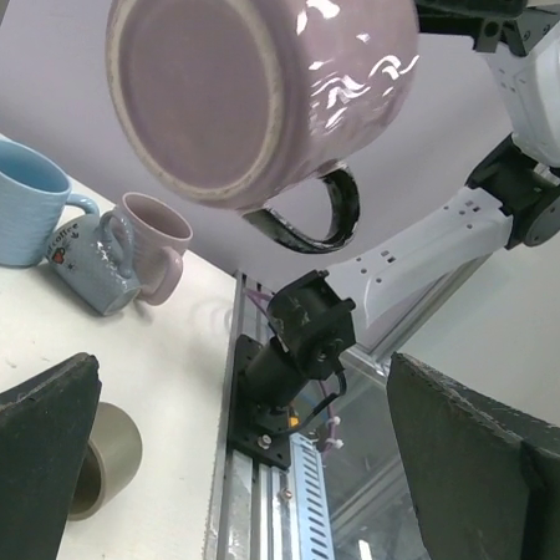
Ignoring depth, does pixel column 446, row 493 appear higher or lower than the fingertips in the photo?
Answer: lower
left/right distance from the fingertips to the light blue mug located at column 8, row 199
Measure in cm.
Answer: 21.2cm to the left
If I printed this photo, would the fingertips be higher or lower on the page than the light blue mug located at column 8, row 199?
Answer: lower
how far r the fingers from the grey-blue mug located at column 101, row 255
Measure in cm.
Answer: roughly 35.8cm
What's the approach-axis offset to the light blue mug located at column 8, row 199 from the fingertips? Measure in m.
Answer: roughly 0.260m
